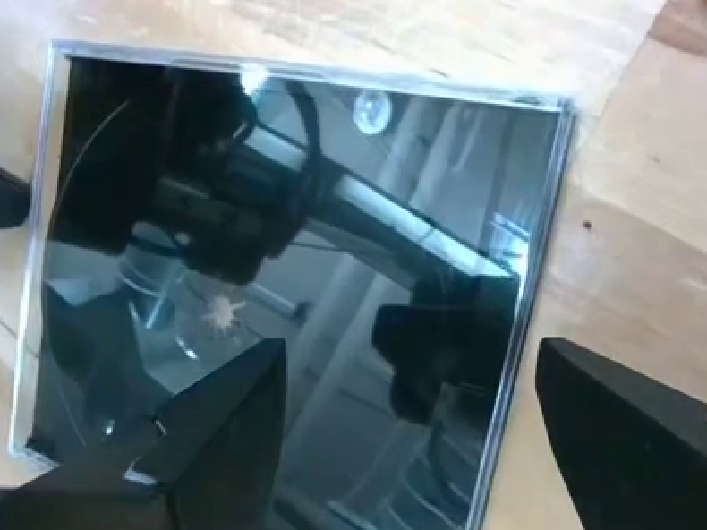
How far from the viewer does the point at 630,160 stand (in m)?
0.11

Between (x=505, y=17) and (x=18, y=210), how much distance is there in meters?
0.16

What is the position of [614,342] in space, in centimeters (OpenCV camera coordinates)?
(5.2, 1.5, 11.3)

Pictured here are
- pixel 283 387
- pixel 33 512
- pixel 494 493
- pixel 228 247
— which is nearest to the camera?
pixel 33 512

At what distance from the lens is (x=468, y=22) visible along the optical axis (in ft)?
0.40

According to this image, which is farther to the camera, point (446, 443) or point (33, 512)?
point (446, 443)

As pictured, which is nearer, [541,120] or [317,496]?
[541,120]

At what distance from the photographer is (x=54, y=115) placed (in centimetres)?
17.9

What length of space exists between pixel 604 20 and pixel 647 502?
0.285 ft

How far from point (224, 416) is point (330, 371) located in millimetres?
68

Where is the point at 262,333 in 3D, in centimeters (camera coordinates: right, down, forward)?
(-2.3, 1.7, 14.9)

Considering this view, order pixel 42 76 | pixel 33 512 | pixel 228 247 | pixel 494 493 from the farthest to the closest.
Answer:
pixel 42 76, pixel 228 247, pixel 494 493, pixel 33 512

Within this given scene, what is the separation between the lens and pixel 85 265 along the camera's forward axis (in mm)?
176

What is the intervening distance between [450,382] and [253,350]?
49 millimetres

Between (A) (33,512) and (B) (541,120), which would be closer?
(A) (33,512)

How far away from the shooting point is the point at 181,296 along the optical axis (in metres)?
0.16

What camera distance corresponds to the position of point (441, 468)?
12.9cm

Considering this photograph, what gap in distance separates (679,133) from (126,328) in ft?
0.49

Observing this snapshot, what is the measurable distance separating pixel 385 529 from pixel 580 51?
0.368 ft

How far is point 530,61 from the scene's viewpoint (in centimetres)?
11.7

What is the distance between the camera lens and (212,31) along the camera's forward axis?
151mm

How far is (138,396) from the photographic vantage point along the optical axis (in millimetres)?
169

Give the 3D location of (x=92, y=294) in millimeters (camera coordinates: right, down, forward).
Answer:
(-78, 9, 176)
